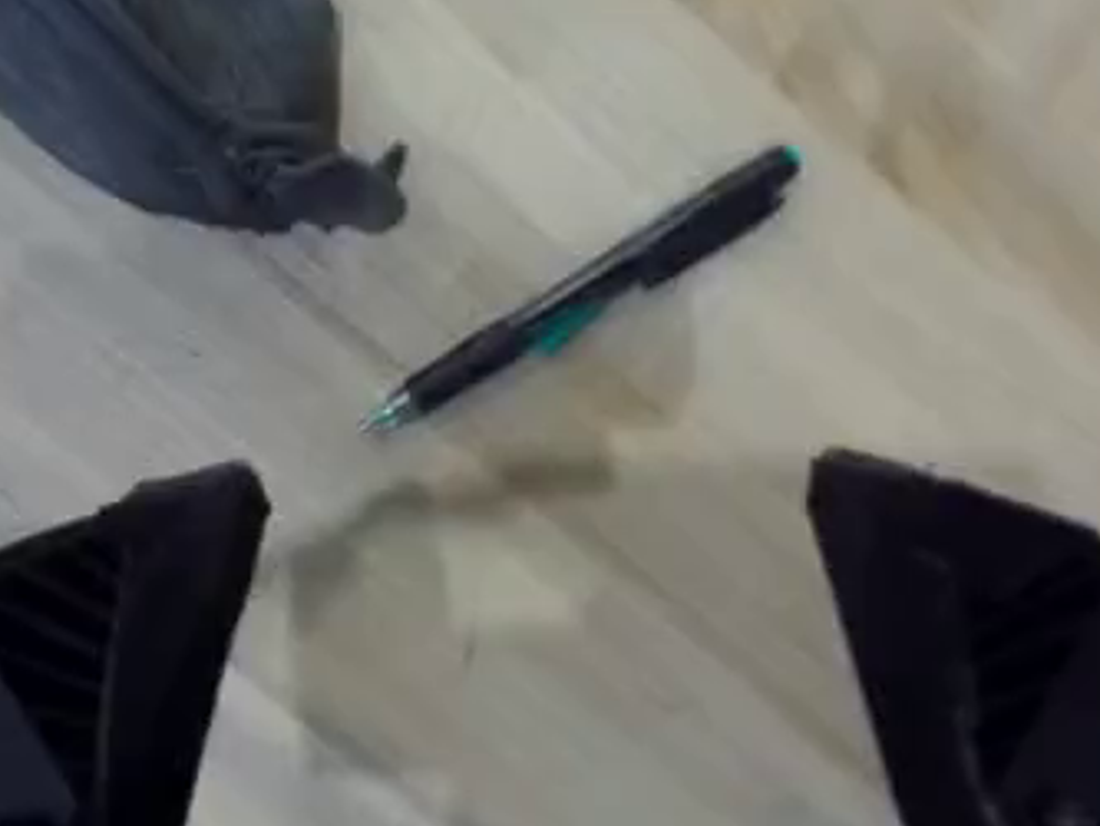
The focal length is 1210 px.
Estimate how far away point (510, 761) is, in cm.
34.5
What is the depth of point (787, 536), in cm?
34.8
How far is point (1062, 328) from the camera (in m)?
0.35
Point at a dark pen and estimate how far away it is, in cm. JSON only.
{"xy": [589, 285], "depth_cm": 33.9}
